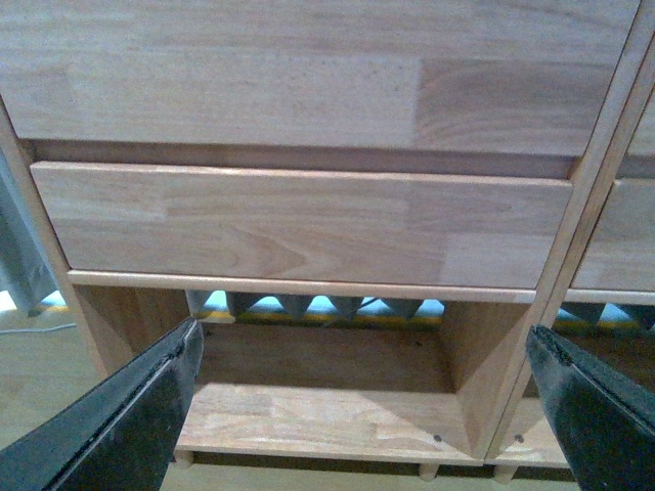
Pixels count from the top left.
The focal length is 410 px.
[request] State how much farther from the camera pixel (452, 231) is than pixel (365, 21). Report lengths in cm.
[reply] Approx. 10.2cm.
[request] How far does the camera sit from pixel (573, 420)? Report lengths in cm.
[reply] Approx. 8.5cm.
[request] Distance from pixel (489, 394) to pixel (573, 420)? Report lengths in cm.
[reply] Approx. 57.2cm.
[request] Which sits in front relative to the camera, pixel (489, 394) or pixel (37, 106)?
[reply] Pixel (37, 106).
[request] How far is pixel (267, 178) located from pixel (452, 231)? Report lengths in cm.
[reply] Approx. 20.2cm.
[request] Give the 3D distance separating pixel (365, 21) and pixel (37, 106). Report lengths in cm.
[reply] Approx. 32.0cm.
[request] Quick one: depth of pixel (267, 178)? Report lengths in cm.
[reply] Approx. 41.2cm.
